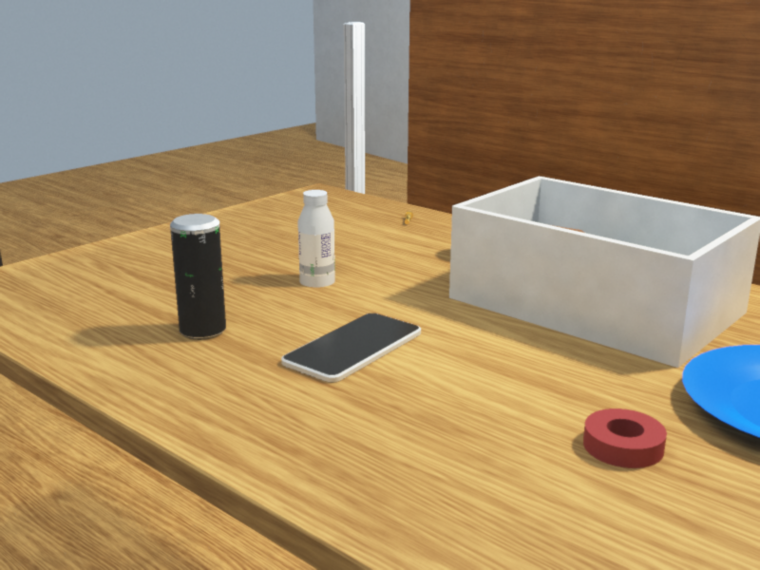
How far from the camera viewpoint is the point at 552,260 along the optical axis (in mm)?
982

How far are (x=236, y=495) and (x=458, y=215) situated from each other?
48.1 centimetres

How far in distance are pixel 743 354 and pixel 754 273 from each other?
1.878 ft

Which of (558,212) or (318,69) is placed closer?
(558,212)

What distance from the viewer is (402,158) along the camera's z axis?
559.8 cm

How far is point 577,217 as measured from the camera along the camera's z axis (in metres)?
1.165

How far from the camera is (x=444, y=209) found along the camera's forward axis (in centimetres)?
181.6

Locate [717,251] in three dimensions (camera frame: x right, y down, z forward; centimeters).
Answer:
(35.8, -3.6, 92.2)

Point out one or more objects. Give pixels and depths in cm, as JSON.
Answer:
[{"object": "bottle", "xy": [316, 241], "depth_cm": 111.0}, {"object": "phone", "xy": [351, 347], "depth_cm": 94.1}]

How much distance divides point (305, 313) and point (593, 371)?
0.348 metres

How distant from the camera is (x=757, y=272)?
1418 mm

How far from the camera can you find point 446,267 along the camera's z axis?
3.952 feet

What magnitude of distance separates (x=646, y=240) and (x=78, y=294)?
727 mm

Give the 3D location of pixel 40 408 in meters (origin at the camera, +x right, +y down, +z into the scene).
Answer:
(-1.006, 0.367, 2.576)

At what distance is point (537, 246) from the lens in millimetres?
990

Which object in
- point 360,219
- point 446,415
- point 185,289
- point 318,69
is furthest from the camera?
point 318,69

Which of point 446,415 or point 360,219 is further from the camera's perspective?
point 360,219

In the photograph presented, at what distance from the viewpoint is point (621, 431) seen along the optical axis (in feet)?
2.563
